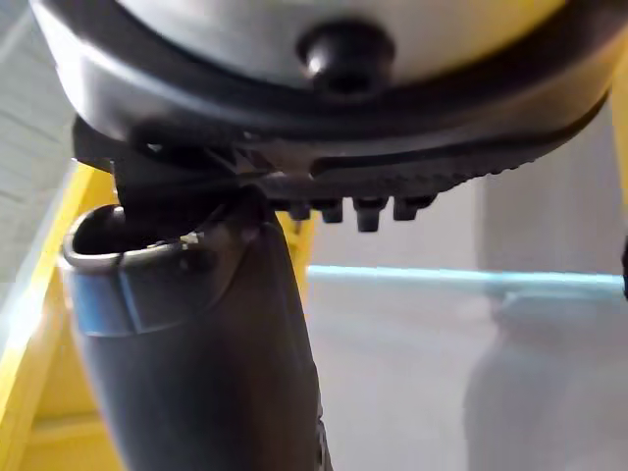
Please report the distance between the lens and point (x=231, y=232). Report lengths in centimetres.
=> approx. 6.4 centimetres
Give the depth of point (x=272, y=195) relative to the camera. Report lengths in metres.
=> approx. 0.079 metres
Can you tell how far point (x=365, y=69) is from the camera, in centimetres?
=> approx. 4.7 centimetres
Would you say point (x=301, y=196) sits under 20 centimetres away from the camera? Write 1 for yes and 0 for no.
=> 1
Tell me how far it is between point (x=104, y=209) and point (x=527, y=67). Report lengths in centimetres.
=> approx. 8.9 centimetres
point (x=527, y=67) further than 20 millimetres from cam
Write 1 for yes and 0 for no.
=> 1
